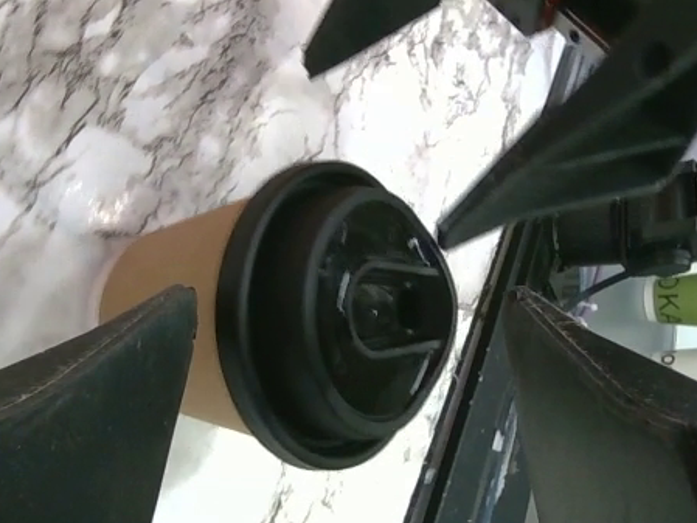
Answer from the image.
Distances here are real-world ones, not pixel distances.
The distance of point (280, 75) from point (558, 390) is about 0.239 meters.
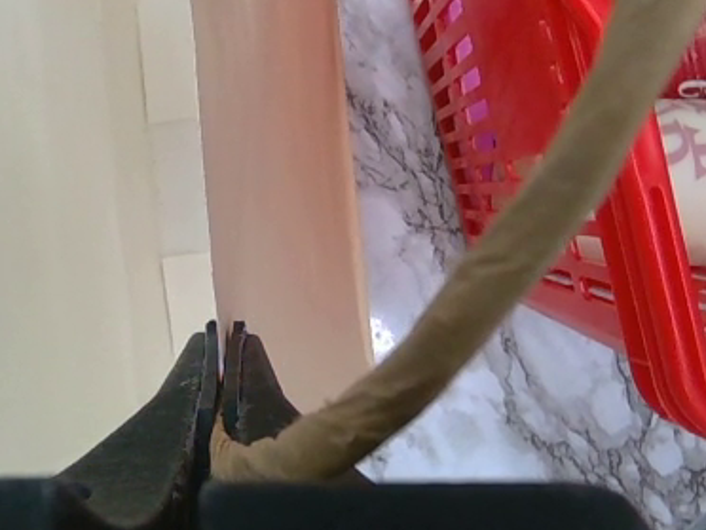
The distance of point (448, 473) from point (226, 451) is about 0.384 meters.
